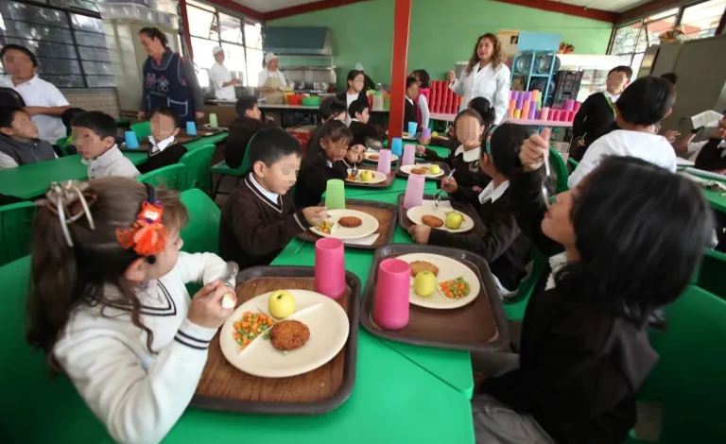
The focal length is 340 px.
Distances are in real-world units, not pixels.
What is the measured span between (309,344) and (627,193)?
74cm

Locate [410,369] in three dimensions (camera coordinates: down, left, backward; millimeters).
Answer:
(319, -103, -740)

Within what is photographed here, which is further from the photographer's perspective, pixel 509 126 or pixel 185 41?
pixel 185 41

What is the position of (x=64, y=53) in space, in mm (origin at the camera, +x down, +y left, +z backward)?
(-2188, 3867, -4445)

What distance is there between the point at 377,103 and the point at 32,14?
4.18m

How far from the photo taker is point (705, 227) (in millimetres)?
656

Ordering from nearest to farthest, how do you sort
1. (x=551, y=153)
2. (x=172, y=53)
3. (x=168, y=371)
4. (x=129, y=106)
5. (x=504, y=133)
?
(x=168, y=371) < (x=504, y=133) < (x=551, y=153) < (x=172, y=53) < (x=129, y=106)

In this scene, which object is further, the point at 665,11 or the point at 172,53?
the point at 665,11

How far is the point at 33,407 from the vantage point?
76cm

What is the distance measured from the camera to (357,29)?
784cm

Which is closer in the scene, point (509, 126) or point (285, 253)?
point (285, 253)

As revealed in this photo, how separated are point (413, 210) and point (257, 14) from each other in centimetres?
833

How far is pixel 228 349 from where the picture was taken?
2.45 ft

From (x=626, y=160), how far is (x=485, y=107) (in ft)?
7.62

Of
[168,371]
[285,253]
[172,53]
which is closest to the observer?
[168,371]

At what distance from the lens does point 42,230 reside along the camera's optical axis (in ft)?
1.92

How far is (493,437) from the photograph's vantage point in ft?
2.69

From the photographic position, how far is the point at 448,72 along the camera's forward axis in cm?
761

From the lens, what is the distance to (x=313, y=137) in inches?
98.3

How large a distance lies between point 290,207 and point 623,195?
1.39 m

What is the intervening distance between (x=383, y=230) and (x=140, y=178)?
3.56ft

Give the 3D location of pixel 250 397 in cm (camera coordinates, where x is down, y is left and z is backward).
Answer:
(33, 21, -65)

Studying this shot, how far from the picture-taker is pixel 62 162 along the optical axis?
7.86 ft
